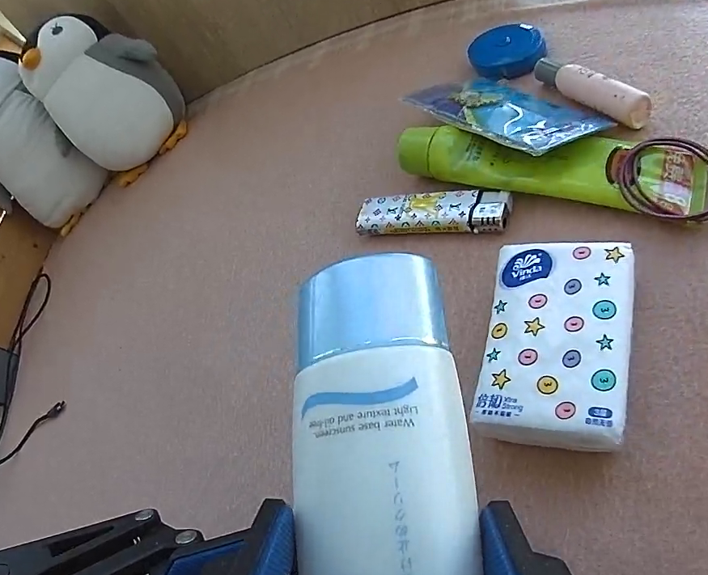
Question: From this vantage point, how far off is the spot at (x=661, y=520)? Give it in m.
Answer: approx. 0.134 metres

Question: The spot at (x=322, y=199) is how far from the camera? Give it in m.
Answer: approx. 0.314 metres

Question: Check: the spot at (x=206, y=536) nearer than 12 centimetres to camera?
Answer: nope

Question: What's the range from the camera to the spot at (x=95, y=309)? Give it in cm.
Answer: approx. 44.0 centimetres

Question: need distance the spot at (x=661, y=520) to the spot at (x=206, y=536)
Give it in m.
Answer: approx. 0.222 metres

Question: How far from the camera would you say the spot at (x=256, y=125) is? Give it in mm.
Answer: approx. 421 millimetres

